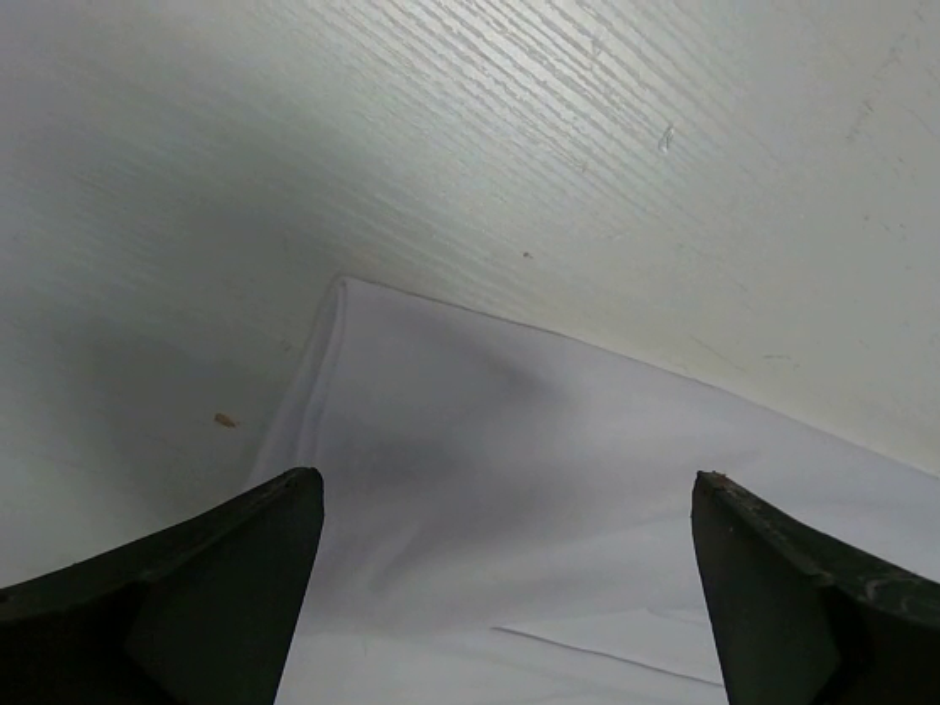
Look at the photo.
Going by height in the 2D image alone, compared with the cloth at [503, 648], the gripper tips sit higher.
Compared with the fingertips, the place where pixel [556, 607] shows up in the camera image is lower.
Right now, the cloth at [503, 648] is 0.14 m from the gripper tips.
